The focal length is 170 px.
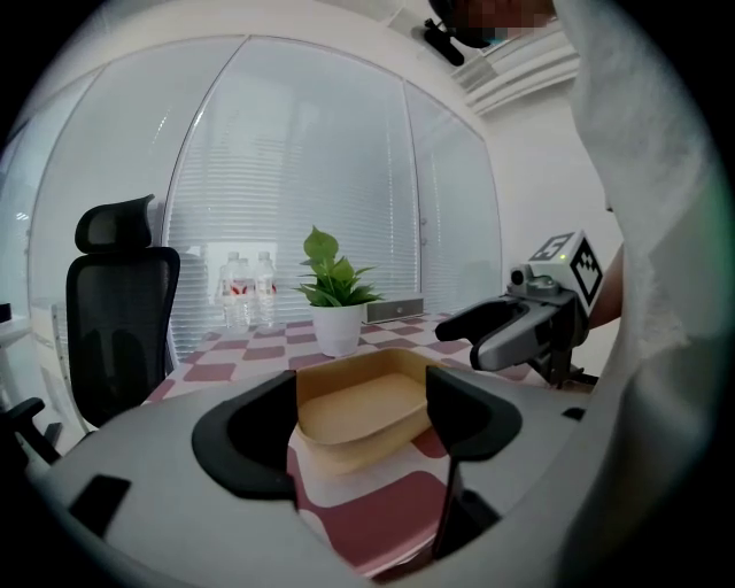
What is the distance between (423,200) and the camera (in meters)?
0.863

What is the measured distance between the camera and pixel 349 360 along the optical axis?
21.0 cm

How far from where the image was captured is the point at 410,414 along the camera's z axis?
0.119 m

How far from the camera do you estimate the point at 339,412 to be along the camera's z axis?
0.547 ft

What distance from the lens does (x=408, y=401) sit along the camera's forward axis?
0.604ft

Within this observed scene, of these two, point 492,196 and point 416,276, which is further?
point 492,196

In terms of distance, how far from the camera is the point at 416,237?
84.6cm

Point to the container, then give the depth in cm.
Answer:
[361,408], 17.5 cm

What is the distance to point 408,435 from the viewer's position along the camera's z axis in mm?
124

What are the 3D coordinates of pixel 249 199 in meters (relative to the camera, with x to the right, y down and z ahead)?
(-0.408, -0.323, 0.502)

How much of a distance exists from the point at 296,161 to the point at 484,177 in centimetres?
156.2

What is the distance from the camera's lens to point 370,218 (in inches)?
28.49

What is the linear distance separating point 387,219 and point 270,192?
50.2cm

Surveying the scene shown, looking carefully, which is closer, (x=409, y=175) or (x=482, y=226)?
(x=409, y=175)

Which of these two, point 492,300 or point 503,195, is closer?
point 492,300

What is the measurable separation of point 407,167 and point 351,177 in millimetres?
358

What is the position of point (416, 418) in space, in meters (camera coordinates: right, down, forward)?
(0.042, 0.107, 0.124)
